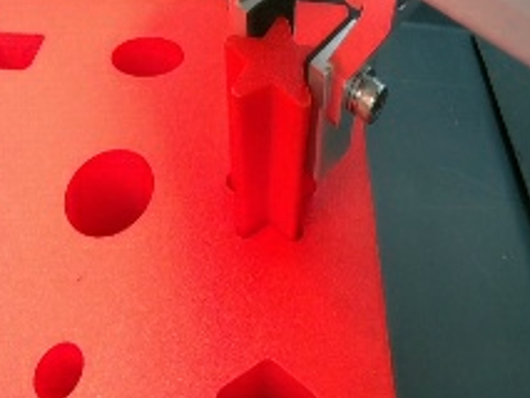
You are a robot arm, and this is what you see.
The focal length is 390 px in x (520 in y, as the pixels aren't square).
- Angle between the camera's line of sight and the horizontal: 51°
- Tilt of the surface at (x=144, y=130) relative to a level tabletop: 1°
